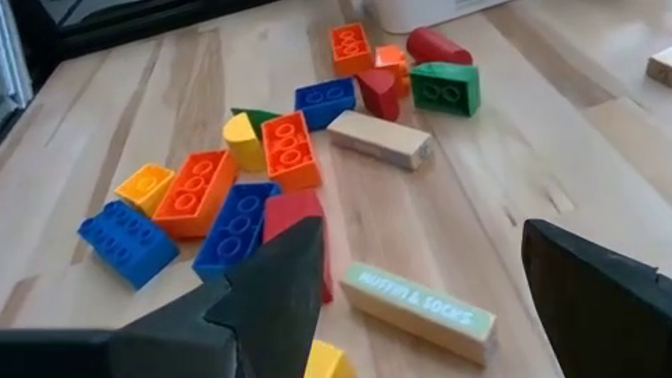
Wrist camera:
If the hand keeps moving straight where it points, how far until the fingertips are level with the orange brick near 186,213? 15.6 cm
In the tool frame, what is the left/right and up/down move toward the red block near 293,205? Left by 6.2 cm, down by 5.8 cm
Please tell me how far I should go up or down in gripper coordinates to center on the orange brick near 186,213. Down by 7.5 cm
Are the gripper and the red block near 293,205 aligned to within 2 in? No
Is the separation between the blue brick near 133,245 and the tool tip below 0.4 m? Yes
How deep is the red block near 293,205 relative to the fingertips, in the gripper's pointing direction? 13.4 cm
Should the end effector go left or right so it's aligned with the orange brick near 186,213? Left
